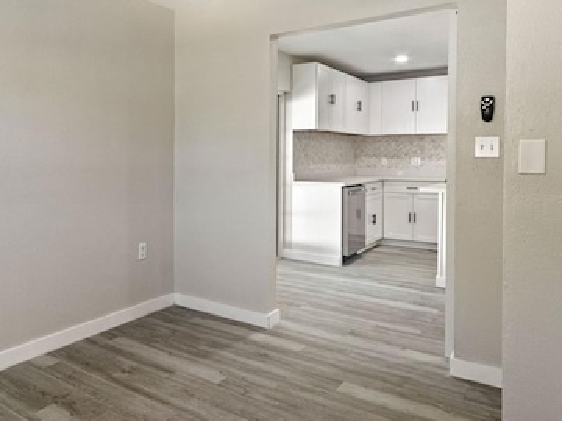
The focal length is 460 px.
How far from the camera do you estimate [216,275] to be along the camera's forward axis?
11.8 ft

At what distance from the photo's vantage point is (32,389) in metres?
2.42

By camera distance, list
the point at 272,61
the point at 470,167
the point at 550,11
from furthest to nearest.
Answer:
the point at 272,61 → the point at 470,167 → the point at 550,11

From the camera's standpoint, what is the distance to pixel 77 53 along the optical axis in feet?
9.26

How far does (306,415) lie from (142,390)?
858 mm

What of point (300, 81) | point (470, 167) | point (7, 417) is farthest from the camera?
point (300, 81)

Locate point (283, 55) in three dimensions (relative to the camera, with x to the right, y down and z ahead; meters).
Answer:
(0.01, -1.82, 5.24)

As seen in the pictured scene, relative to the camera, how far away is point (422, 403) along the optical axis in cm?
251

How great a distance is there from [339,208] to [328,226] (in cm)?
26

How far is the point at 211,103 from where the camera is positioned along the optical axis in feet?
11.4

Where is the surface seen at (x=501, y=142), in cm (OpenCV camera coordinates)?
(116, -37, 257)

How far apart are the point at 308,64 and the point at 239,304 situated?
310cm

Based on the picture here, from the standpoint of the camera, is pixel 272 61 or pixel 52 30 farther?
pixel 272 61

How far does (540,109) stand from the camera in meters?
1.81

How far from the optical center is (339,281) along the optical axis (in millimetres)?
4698

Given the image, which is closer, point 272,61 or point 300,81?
point 272,61

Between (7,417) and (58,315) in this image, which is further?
(58,315)

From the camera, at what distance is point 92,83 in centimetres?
294

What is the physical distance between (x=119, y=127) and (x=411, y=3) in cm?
209

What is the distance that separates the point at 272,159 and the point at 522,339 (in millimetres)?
1917

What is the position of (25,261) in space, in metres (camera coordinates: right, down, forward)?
(-1.55, 0.30, 2.67)

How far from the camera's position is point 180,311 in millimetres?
3680

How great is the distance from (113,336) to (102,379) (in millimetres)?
619
